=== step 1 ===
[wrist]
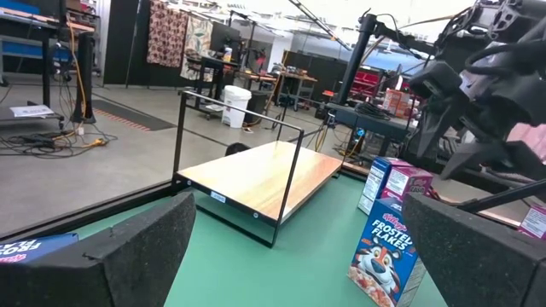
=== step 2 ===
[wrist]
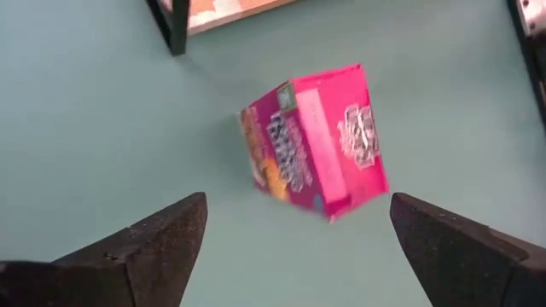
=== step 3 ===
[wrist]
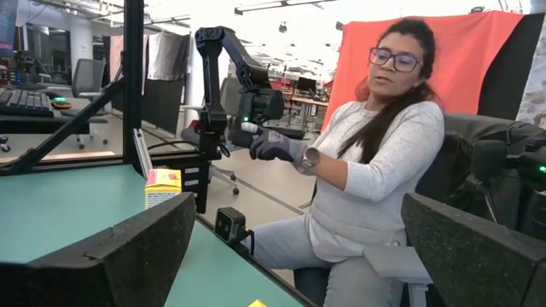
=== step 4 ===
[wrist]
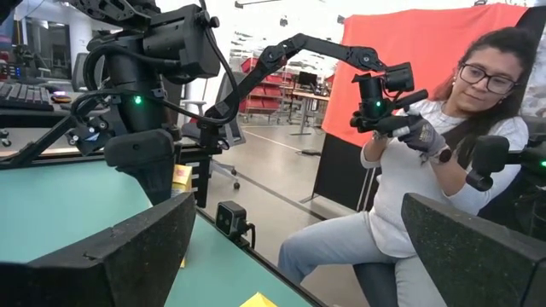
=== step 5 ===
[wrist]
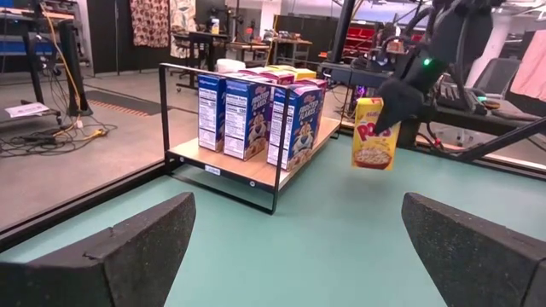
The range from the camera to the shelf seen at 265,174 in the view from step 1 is 0.52 m.
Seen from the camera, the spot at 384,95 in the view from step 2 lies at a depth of 0.29 m.
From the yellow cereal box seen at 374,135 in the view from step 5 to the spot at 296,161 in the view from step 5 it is 0.14 m.
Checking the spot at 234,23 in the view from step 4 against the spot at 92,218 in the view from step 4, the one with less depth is the spot at 92,218 in the view from step 4.
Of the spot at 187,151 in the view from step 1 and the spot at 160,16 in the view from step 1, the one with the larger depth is the spot at 160,16 in the view from step 1.
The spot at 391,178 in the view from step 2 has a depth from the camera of 0.30 m.
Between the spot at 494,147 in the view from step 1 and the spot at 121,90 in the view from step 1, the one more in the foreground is the spot at 494,147 in the view from step 1.
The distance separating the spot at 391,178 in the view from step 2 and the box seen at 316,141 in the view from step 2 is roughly 0.20 m.
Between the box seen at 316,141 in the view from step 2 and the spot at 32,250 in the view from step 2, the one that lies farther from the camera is the spot at 32,250 in the view from step 2.
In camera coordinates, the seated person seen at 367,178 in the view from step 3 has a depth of 0.60 m.
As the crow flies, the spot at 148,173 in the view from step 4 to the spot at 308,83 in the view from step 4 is 4.11 m.
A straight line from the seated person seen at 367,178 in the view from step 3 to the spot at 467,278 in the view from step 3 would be 0.55 m long.
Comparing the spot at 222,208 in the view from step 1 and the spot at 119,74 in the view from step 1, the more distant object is the spot at 119,74 in the view from step 1.
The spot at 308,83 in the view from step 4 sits 4.19 m from the camera.
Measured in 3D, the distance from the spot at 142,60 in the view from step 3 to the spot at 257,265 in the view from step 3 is 0.60 m.
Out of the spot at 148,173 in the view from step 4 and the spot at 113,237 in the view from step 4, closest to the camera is the spot at 113,237 in the view from step 4.
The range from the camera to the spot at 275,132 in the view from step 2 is 0.17 m.
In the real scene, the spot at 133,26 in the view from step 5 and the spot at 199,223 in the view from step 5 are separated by 4.92 m, point to point.
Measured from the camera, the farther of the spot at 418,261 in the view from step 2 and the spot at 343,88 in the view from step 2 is the spot at 343,88 in the view from step 2.
